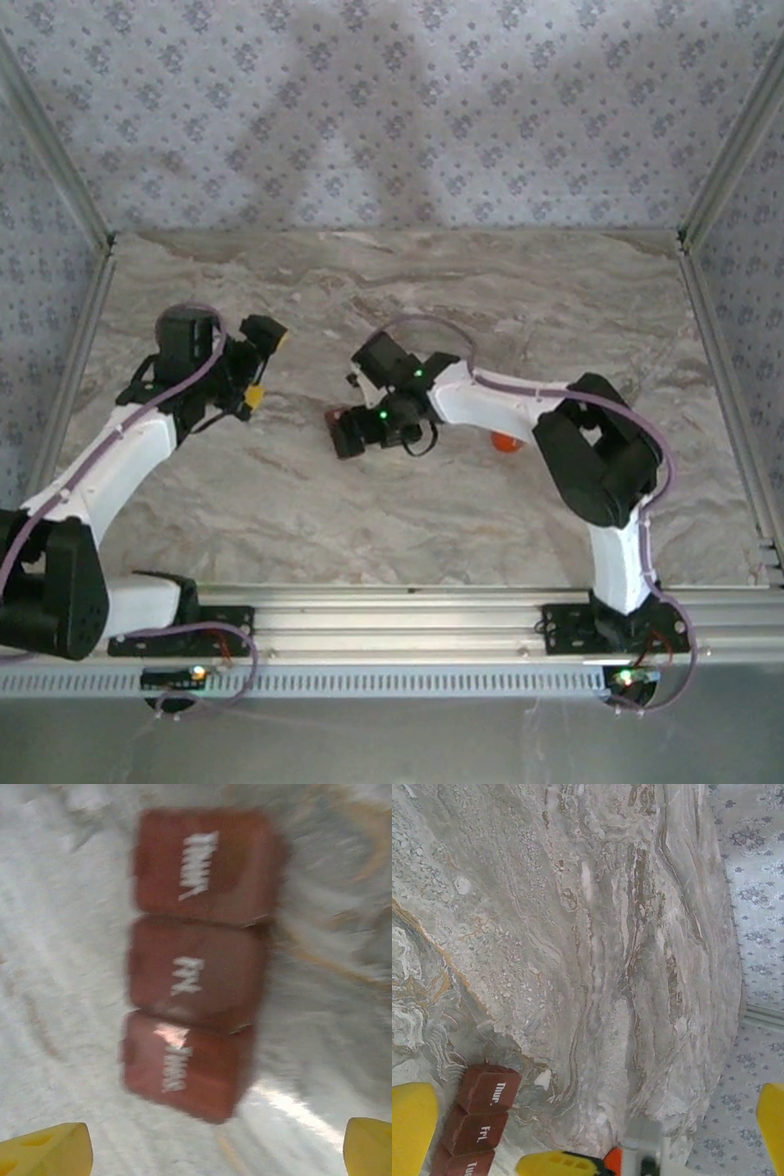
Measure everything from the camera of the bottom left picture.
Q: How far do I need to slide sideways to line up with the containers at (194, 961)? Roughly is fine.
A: 6 millimeters left
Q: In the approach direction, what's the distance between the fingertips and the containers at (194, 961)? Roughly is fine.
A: 24 millimeters
